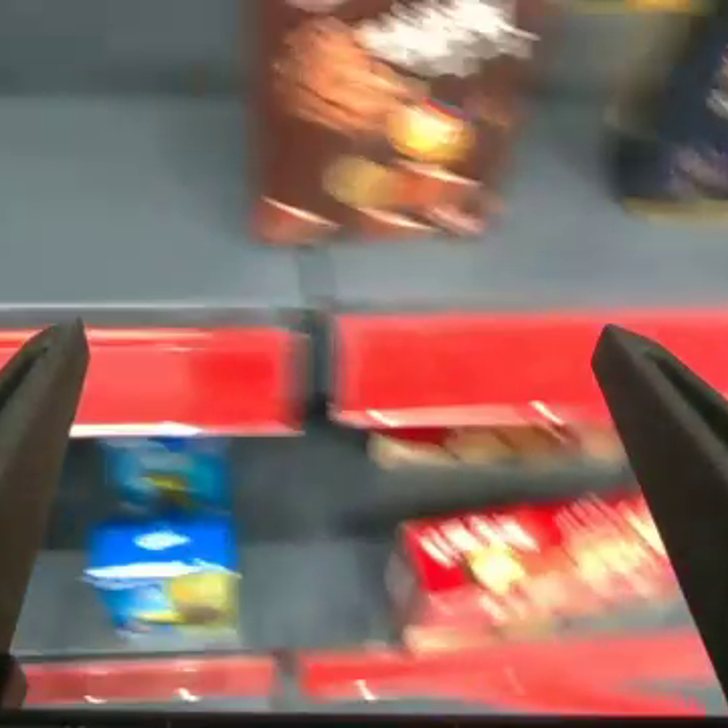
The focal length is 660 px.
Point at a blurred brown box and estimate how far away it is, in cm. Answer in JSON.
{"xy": [393, 112], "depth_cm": 22.8}
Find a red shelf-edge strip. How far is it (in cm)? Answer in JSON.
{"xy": [158, 387], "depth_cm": 24.7}
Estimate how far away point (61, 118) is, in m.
0.309
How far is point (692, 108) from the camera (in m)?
0.252
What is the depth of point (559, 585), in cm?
53.0
